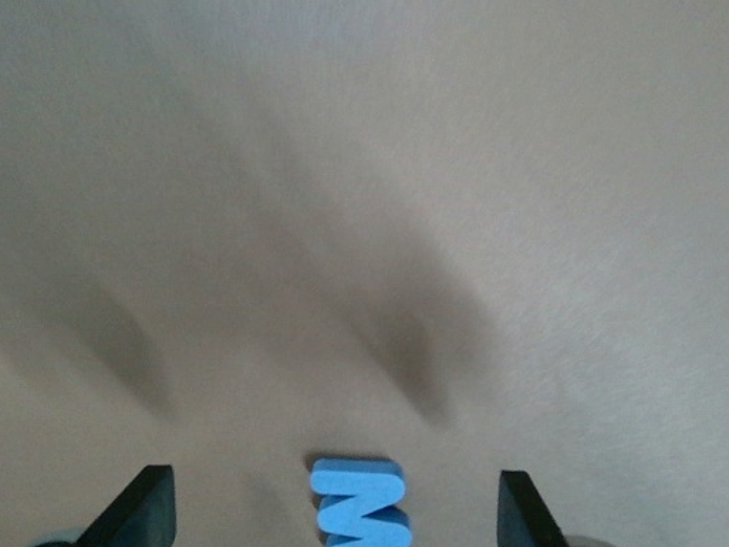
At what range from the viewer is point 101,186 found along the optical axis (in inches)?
6.83

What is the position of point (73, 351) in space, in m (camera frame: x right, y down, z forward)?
(-0.098, 0.026, 0.185)

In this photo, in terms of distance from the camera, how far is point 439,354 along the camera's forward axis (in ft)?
0.589

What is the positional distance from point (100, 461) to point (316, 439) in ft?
0.254

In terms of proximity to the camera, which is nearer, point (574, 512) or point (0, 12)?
point (0, 12)

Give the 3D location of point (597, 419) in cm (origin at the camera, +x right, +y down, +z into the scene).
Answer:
(7.8, 4.9, 18.2)

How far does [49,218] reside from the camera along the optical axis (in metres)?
0.176

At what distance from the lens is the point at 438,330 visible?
0.584ft

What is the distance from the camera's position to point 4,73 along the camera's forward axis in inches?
6.62

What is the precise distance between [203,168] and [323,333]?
0.064 metres

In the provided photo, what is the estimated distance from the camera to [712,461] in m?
0.183

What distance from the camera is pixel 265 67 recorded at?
0.165m

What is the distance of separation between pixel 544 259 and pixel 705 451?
0.290 ft

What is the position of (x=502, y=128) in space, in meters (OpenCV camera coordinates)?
(0.041, -0.043, 0.165)

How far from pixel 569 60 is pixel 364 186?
0.070 m

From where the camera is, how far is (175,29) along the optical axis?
164 millimetres

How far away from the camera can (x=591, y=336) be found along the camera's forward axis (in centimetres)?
17.6

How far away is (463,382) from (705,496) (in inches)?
3.73

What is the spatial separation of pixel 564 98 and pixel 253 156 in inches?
3.73
